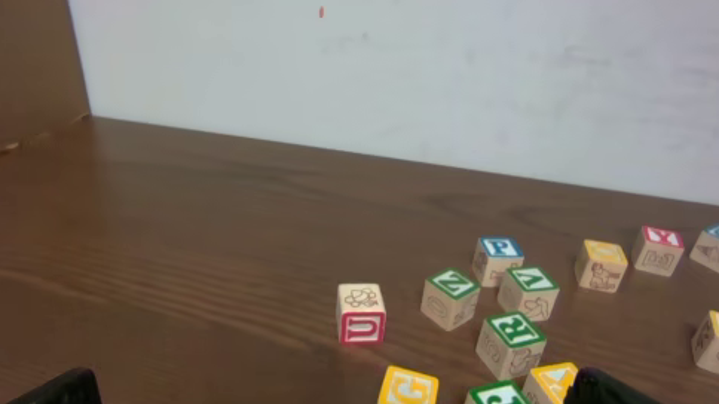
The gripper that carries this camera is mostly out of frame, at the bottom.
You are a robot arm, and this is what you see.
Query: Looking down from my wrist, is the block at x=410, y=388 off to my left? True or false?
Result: False.
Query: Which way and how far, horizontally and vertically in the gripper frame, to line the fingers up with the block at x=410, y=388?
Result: Right by 45 mm, down by 127 mm.
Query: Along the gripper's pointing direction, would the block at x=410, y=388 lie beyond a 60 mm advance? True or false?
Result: True.
